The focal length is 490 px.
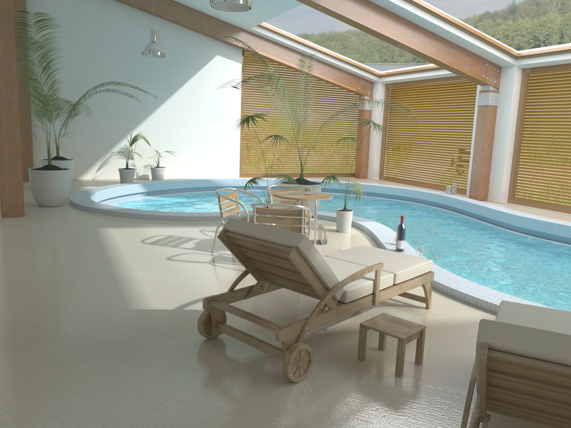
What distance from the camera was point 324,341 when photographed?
11.5 ft

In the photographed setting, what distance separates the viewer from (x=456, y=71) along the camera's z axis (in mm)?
10765

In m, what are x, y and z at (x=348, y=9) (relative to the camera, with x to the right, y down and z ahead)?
(1.18, -3.85, 9.32)

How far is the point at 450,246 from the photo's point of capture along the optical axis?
7853mm

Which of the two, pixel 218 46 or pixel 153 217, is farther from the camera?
pixel 218 46

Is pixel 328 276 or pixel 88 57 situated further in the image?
pixel 88 57

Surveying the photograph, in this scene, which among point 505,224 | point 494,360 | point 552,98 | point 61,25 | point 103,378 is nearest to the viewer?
point 494,360

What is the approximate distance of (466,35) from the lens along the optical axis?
33.2ft

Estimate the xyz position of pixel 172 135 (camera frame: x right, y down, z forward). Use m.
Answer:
(-3.11, -2.15, 13.56)

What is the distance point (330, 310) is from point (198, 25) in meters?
11.6

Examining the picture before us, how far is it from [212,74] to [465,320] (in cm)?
1137

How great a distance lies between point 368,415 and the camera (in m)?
2.61

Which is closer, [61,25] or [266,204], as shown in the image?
[266,204]

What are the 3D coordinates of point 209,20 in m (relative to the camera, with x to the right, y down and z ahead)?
(-2.01, -5.14, 13.16)

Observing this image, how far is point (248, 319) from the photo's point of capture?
3.06 meters

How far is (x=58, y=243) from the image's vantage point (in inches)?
237

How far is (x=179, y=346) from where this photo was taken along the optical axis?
10.9ft

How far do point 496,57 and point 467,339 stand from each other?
884cm

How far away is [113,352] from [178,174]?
10945 mm

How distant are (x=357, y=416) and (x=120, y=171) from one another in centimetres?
1080

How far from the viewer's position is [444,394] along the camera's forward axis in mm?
2846

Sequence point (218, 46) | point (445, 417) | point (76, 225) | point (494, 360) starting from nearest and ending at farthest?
point (494, 360), point (445, 417), point (76, 225), point (218, 46)

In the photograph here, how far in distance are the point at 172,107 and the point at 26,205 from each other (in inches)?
227
